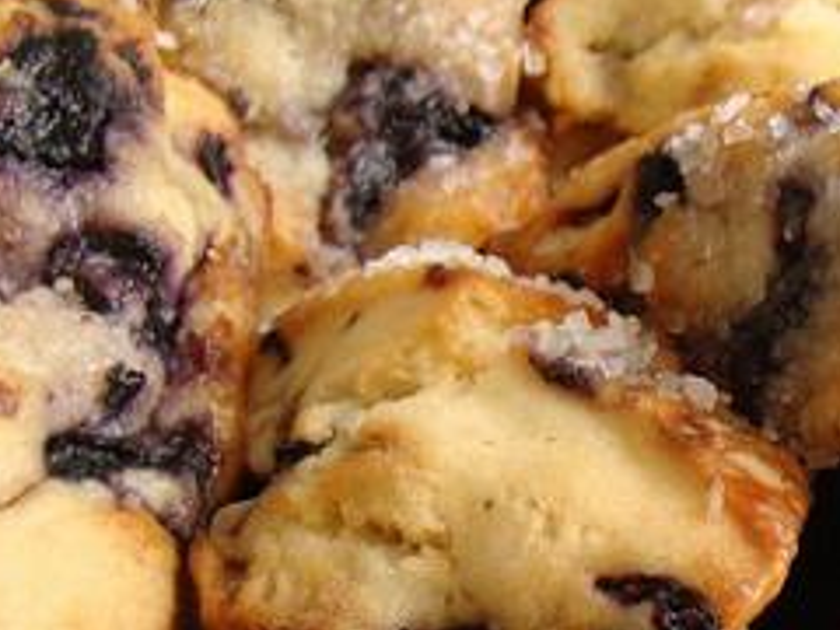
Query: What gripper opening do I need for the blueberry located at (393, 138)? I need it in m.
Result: 0.010 metres
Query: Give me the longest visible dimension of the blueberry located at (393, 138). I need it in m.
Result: 0.015 metres
